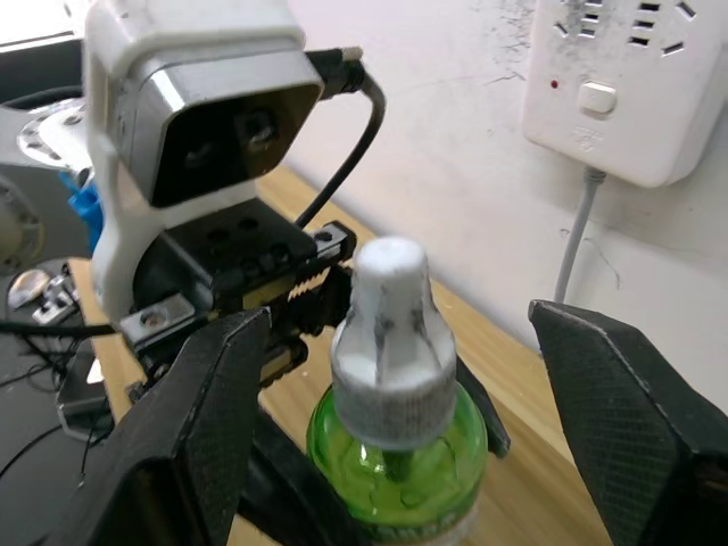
Looking through the camera, the spot at pixel column 534, row 185 is about 0.29 m away.
The spot at pixel column 559, row 214 is at a depth of 0.29 m.
The estimated distance from the spot at pixel column 721, row 315 to the spot at pixel column 553, row 100 is 0.15 m.
Along the camera's viewing axis, the spot at pixel column 553, row 100 is 0.22 m out.
Between the spot at pixel column 214, row 77 and the spot at pixel column 721, row 315, the one that comes first in depth is the spot at pixel column 214, row 77.
The camera is separated from the spot at pixel column 633, row 473 by 0.07 m.
The camera is separated from the spot at pixel column 440, row 286 by 0.42 m.
The direct distance between the spot at pixel column 214, row 77 and the spot at pixel column 440, row 286 works out to 0.35 m.
